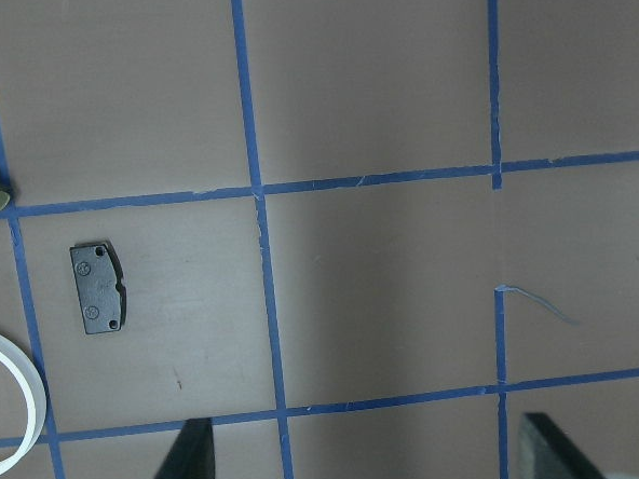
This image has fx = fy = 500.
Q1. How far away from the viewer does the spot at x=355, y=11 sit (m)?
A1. 0.481 meters

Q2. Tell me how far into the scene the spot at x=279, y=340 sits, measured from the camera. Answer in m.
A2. 0.524 meters

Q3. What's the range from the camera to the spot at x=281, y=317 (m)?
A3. 0.521 meters

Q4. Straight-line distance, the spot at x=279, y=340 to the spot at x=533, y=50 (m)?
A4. 0.389 meters

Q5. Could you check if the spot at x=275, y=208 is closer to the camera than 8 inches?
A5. no

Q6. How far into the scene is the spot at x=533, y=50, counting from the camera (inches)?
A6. 19.5 inches

